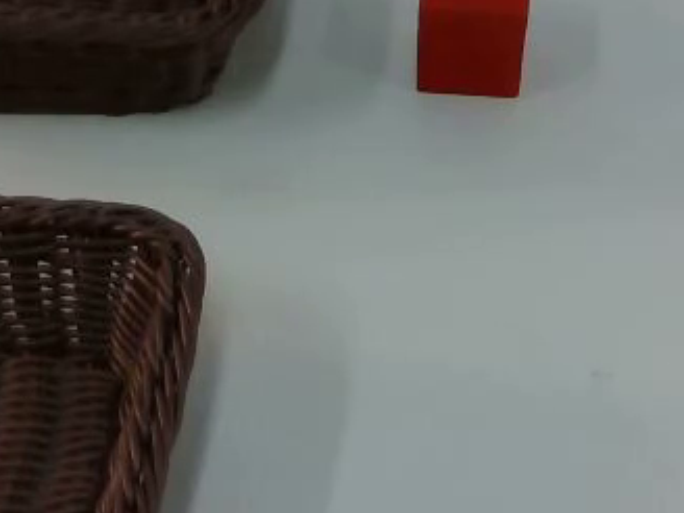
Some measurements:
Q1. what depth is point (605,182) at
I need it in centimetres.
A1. 56.2 centimetres

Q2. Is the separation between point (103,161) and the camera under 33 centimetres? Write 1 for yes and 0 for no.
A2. 0

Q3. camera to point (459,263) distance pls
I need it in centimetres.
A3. 53.0 centimetres

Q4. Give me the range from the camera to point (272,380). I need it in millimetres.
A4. 491 millimetres

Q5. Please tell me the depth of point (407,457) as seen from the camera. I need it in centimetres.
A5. 46.4 centimetres

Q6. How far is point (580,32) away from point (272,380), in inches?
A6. 10.2 inches

